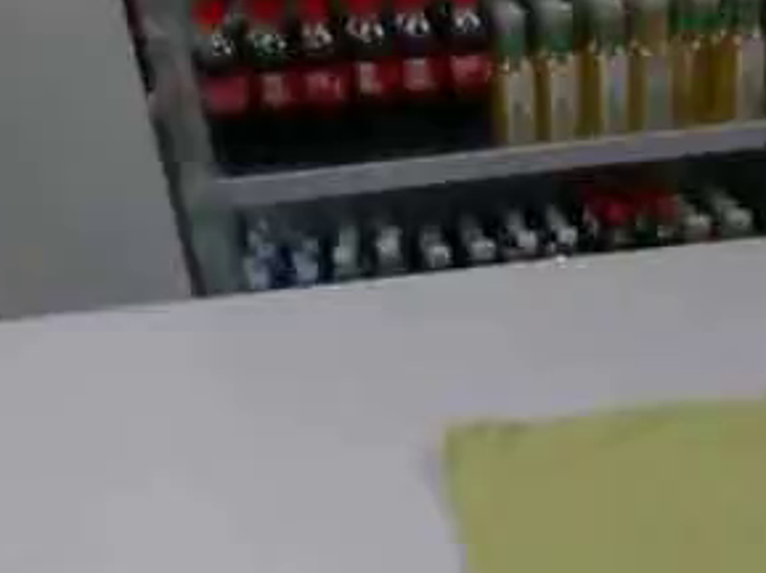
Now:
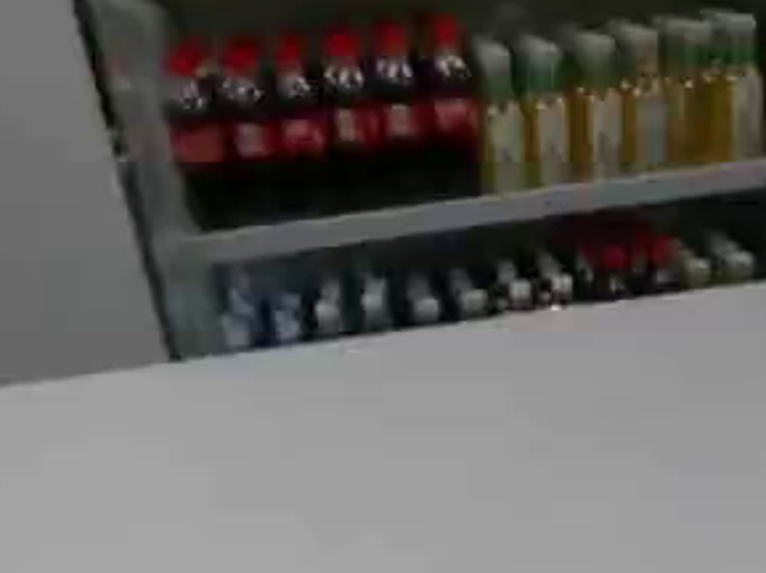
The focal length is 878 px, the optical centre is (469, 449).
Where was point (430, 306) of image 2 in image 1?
[441, 253]
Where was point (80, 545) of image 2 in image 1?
[148, 444]
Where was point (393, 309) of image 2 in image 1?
[406, 255]
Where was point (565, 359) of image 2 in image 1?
[559, 303]
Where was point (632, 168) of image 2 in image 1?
[639, 126]
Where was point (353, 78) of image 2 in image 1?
[374, 31]
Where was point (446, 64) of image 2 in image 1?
[463, 20]
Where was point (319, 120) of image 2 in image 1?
[341, 71]
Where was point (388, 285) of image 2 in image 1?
[402, 232]
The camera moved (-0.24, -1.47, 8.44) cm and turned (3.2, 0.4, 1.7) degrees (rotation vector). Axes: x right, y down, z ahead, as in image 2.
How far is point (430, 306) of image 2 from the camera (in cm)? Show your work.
In image 1: (441, 253)
Lens distortion: small
Corrected for the turn = (441, 253) rotated by (-3.2, -0.4, -1.7) degrees = (430, 305)
Parallax in y = 305 - 306 = -1 px, too small to triangulate
Depth by eye: about 137.3 cm
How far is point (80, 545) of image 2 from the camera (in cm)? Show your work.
In image 1: (148, 444)
Lens distortion: small
Corrected for the turn = (148, 444) rotated by (-3.2, -0.4, -1.7) degrees = (141, 503)
Parallax in x = 141 - 80 = 61 px
Pixels from centre = 141 - 469 = -328 px
Depth = (focal length * move right - pixels from centre * move ahead) / parallax = (878 * (-0.24) - (-328) * 8.44) / 61 = (-210.72 - (-2768.32)) / 61 = 2557.6 / 61 = 41.9 cm
